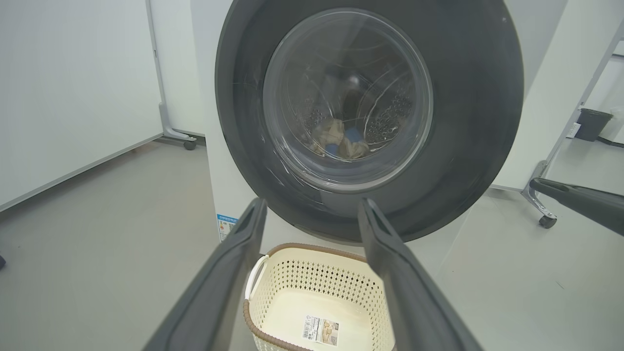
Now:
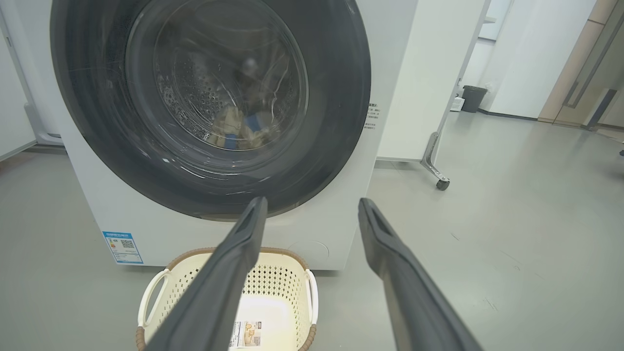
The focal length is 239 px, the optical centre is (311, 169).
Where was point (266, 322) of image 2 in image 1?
[342, 325]
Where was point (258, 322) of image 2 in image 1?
[335, 324]
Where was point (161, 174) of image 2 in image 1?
[275, 173]
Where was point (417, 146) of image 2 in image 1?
[519, 175]
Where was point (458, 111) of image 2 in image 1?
[571, 138]
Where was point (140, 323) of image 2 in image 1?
[247, 297]
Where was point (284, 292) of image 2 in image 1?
[363, 301]
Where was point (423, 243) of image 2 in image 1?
[519, 285]
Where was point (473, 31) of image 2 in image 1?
[603, 49]
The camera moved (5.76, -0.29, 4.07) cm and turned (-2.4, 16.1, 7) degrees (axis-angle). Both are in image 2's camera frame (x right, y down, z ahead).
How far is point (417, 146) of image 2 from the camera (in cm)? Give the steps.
Match in image 1: (519, 175)
Lens distortion: small
Corrected for the turn = (519, 175) rotated by (2.4, -16.1, -7) degrees = (421, 147)
Shift in x = 421 - 417 = 4 px, too small to triangulate
Depth: about 123.0 cm
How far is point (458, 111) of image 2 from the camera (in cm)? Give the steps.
Match in image 1: (571, 138)
Lens distortion: too large to triangulate
Depth: about 302.5 cm
